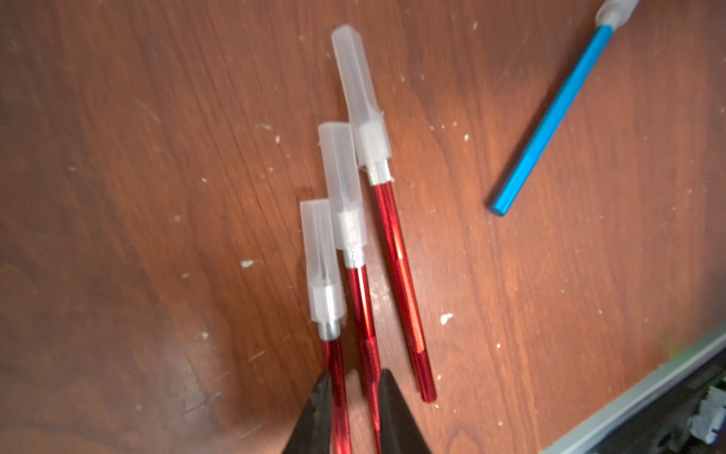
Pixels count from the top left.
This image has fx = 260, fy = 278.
How far does the hand have to reach forward to get level with the translucent protective cap at (321, 256)? Answer in a sentence.
Answer:
The approach-axis offset between the TCP and the translucent protective cap at (321, 256) is 1.9 centimeters.
The translucent protective cap at (321, 256) sideways from the fingers: how far? Answer in a sentence.
Answer:
To line the gripper up with the translucent protective cap at (321, 256), it needs to move 1.3 centimeters to the left.
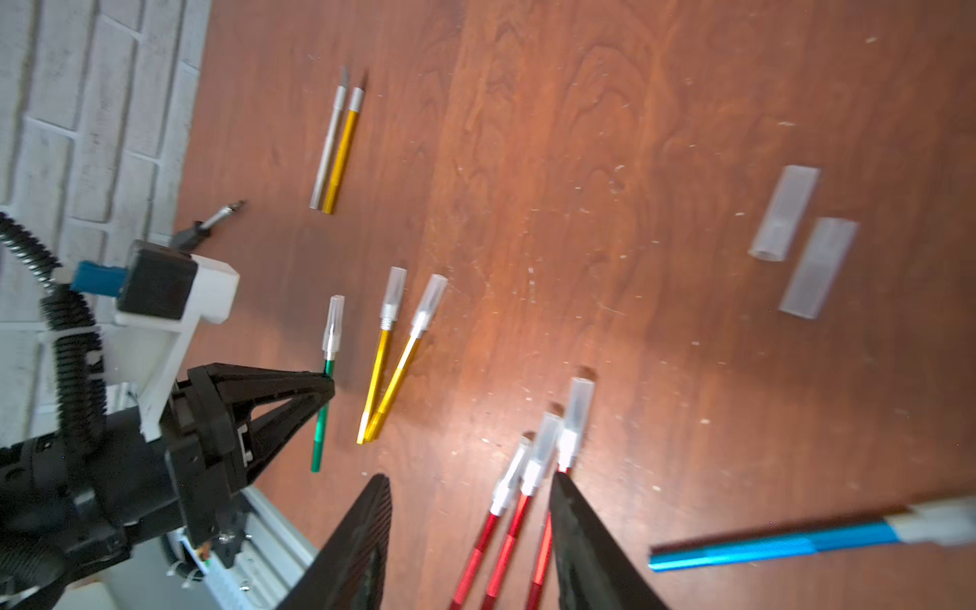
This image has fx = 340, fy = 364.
How far does the hand have to reach forward to get level with the protective cap at (550, 428)? Answer in a sentence.
Answer:
The approach-axis offset between the TCP and the protective cap at (550, 428) is 8.7 centimeters.
The protective cap at (550, 428) sideways from the fingers: how far? Answer in a sentence.
Answer:
To line the gripper up with the protective cap at (550, 428), it needs to move 4.5 centimeters to the right.
